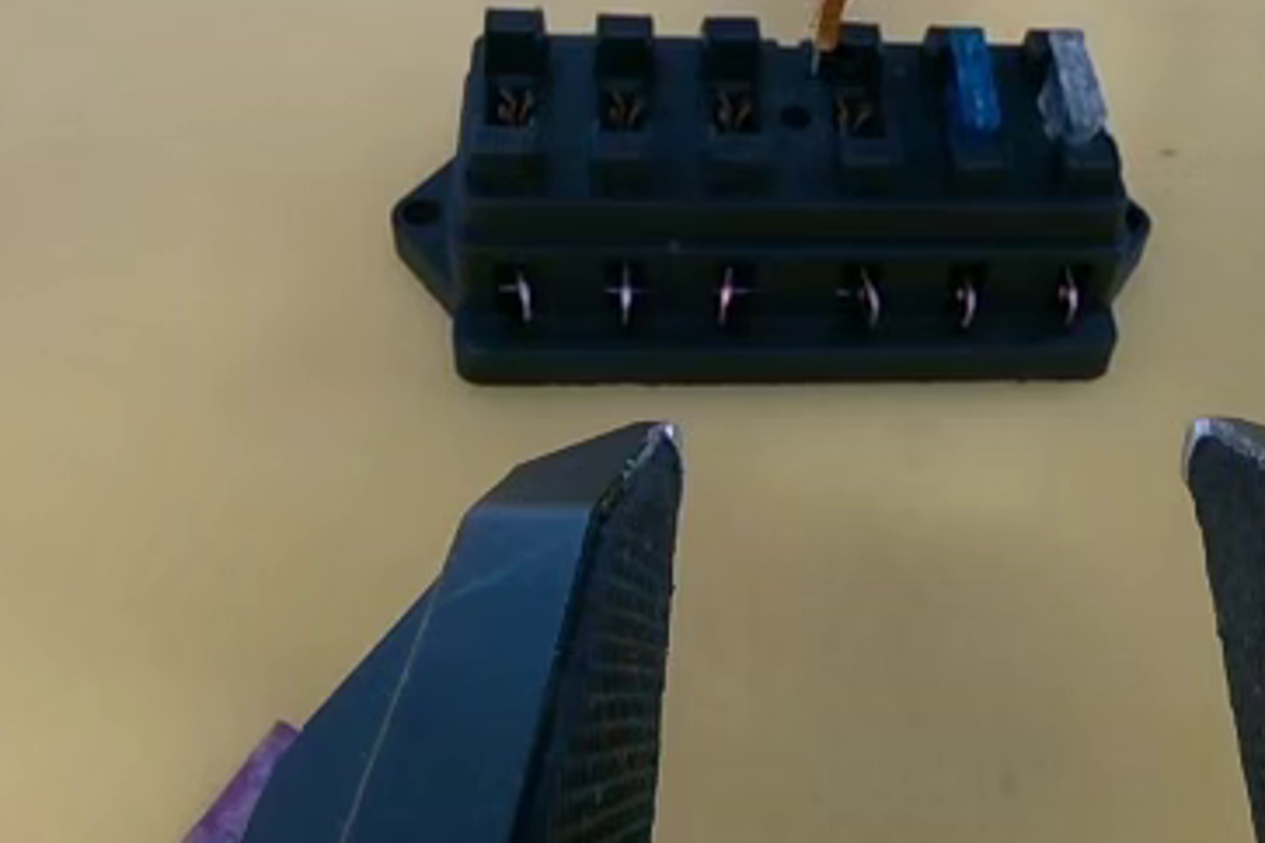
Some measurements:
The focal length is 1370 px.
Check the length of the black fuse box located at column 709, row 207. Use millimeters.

Roughly 106 millimeters

